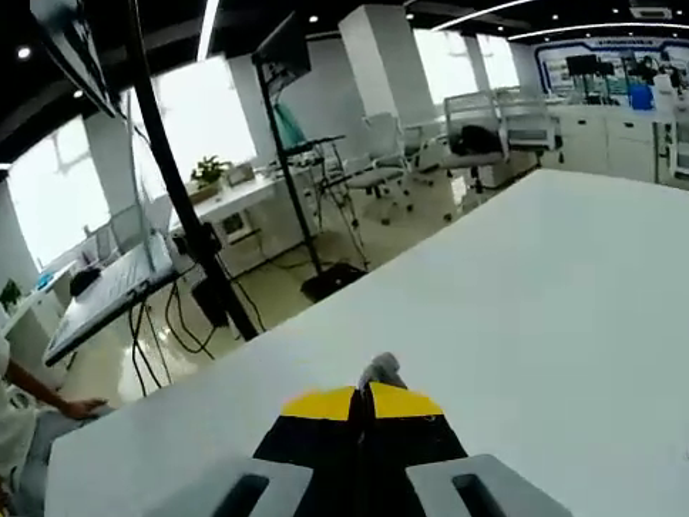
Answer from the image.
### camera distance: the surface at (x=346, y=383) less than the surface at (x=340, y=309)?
yes

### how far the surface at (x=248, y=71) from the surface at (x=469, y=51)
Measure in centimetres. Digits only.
420.8

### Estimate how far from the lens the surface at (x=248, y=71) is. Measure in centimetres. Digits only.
371.9

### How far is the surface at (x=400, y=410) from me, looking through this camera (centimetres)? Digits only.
8.6

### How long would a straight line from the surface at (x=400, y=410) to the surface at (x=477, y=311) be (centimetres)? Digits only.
25.1

